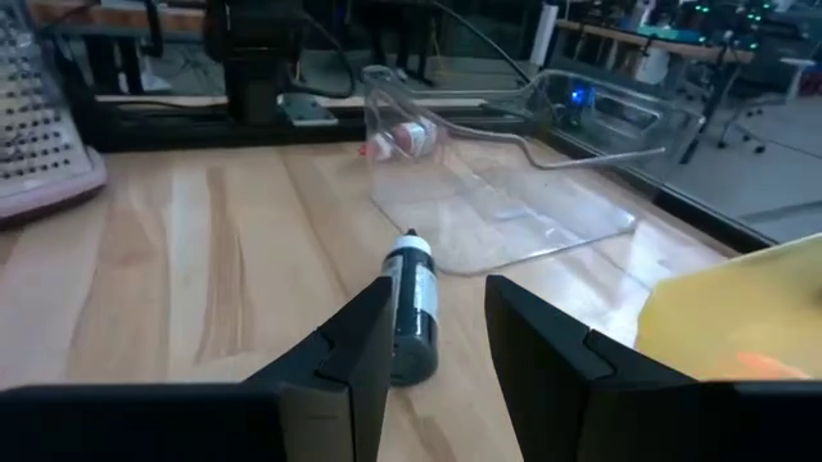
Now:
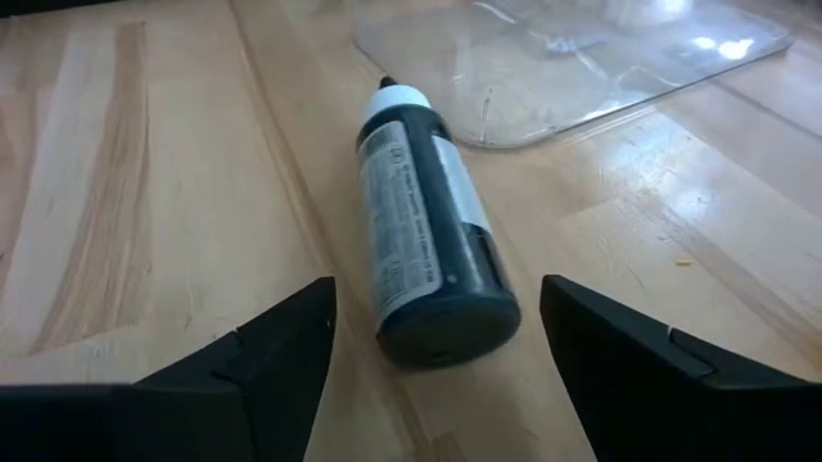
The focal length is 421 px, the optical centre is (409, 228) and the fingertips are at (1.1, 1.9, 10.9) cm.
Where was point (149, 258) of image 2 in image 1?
[255, 318]
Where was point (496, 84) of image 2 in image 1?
[462, 235]
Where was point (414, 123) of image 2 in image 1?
[408, 257]
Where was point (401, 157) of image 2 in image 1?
[396, 274]
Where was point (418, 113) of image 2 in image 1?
[413, 251]
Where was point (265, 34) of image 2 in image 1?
[308, 184]
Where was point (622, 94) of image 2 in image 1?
[535, 248]
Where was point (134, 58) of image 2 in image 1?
[222, 192]
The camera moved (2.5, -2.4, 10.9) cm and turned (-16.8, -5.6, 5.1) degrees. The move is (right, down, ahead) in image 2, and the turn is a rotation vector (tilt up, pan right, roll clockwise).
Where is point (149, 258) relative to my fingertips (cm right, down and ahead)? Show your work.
Match in image 1: (255, 318)
Lens distortion: small
Corrected for the turn = (255, 318) rotated by (16.8, 5.6, -5.1) degrees = (306, 203)
Parallax in x = 306 - 149 = 157 px
Pixels from centre = 306 - 409 = -103 px
Depth = (focal length * move right - pixels from centre * move ahead) / parallax = (421 * 2.5 - (-103) * 10.9) / 157 = (1052.5 - (-1122.7)) / 157 = 2175.2 / 157 = 13.9 cm
Right of the camera = (x - centre x) * depth / focal length = (149 - 409) * 13.9 / 421 = -8.6 cm
Down from the camera = (y - centre y) * depth / focal length = (258 - 228) * 13.9 / 421 = 1.0 cm
From the fingertips = (right, down, depth) - fingertips = (-8.6, 1.0, 13.9) - (1.1, 1.9, 10.9) = (-9.7, -0.9, 3.0) cm
Between the fingers? no
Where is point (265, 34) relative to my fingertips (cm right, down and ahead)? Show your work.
Match in image 1: (308, 184)
Lens distortion: small
Corrected for the turn = (308, 184) rotated by (16.8, 5.6, -5.1) degrees = (336, 62)
Parallax in x = 336 - 265 = 71 px
Pixels from centre = 336 - 409 = -73 px
Depth = (focal length * move right - pixels from centre * move ahead) / parallax = (421 * 2.5 - (-73) * 10.9) / 71 = (1052.5 - (-795.7)) / 71 = 1848.2 / 71 = 26.0 cm
Right of the camera ~ -9.1 cm
Down from the camera ~ -12.2 cm
From the fingertips = (right, down, depth) - fingertips = (-9.1, -12.2, 26.0) - (1.1, 1.9, 10.9) = (-10.2, -14.1, 15.1) cm
Between the fingers? no
